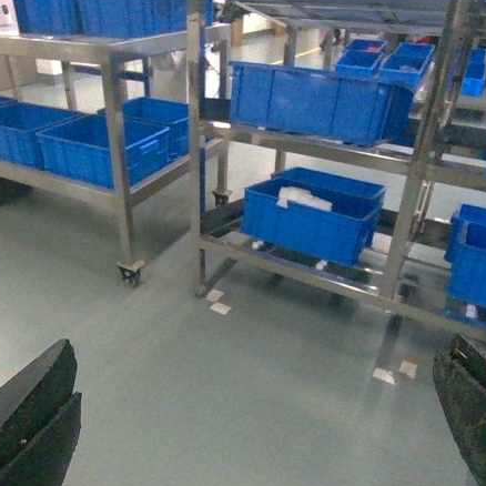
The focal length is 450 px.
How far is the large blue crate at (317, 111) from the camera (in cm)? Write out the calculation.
True size ≈ 16.4 cm
Edge pixels: (314, 134), (323, 71)
Size in the image = √((323 - 314)² + (134 - 71)²) = 64 px
Depth = focal length × true size / size in the image = 450 × 16.4 / 64 = 115.3 cm
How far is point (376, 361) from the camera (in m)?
1.439
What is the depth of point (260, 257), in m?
1.474
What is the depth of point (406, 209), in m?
1.144
